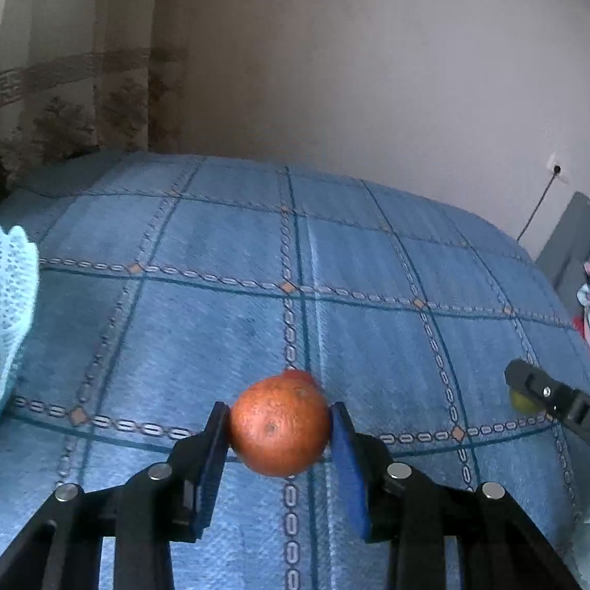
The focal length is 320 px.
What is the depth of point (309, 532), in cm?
14.6
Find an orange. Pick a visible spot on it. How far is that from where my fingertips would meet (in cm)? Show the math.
Where the fingertips would meet: pixel (276, 416), depth ≈ 13.1 cm
Orange: pixel (281, 416), depth ≈ 10.7 cm
Forward = object depth - fingertip depth = 10.7 - 13.1 = -2.4 cm
Right of the fingertips ≈ 0.2 cm
Down from the fingertips ≈ -0.6 cm
Total distance = √(forward² + right² + down²) = √((-2.4)² + 0.2² + (-0.6)²) = 2.5 cm
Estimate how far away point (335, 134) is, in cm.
91.5
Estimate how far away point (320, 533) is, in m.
0.146
